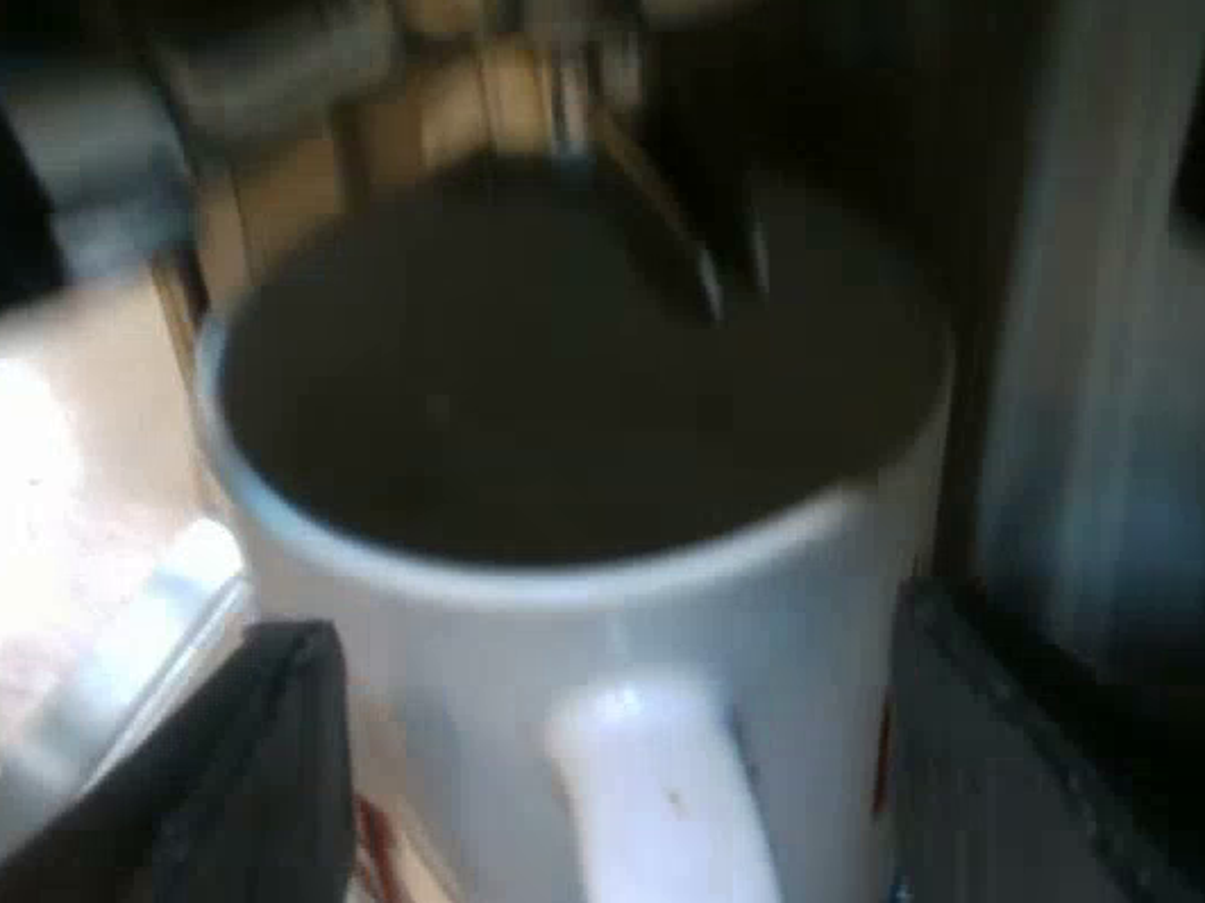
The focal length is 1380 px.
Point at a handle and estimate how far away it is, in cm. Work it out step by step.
Position in the image: (670, 833)
Edge pixels: (577, 823), (748, 779)
Apparent span = sqrt((748 - 577)**2 + (823 - 779)**2) = 177 px
True span ~ 1.5 cm
Depth = focal length * true span / apparent span = 1380 * 1.5 / 177 = 11.7 cm
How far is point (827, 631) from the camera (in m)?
0.13
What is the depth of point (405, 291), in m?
0.14
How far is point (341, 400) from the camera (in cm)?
13.6
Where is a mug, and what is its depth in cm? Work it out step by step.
Position in the image: (604, 534)
Edge pixels: (239, 535), (929, 535)
Apparent span = 929 - 239 = 690 px
True span ~ 6.9 cm
Depth = focal length * true span / apparent span = 1380 * 6.9 / 690 = 13.8 cm
